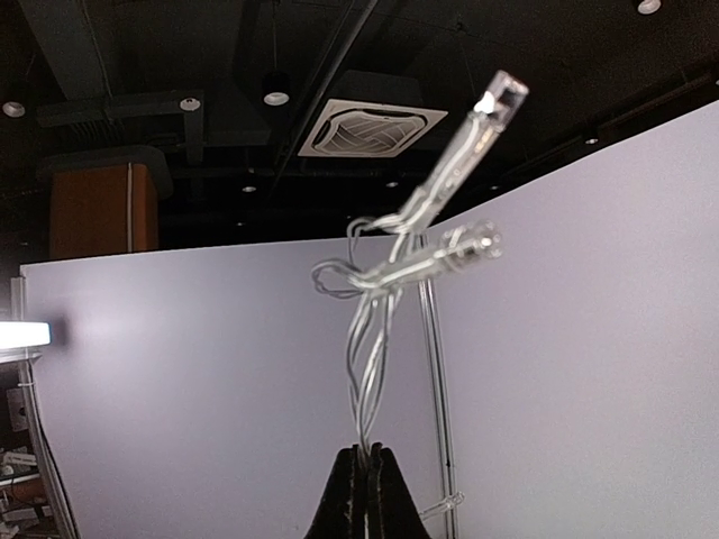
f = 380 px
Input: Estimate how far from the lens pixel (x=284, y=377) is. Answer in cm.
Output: The camera is 86.3 centimeters from pixel (x=284, y=377).
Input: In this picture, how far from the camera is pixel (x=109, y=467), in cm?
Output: Looks like 66.9 centimeters.
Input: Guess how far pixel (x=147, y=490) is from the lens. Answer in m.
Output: The camera is 0.694 meters from pixel (x=147, y=490).
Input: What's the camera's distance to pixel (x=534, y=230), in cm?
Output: Depth: 67.0 centimeters.
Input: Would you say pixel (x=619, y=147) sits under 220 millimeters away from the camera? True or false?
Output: false
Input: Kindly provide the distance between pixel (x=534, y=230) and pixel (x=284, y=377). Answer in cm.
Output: My estimate is 63.2 centimeters.
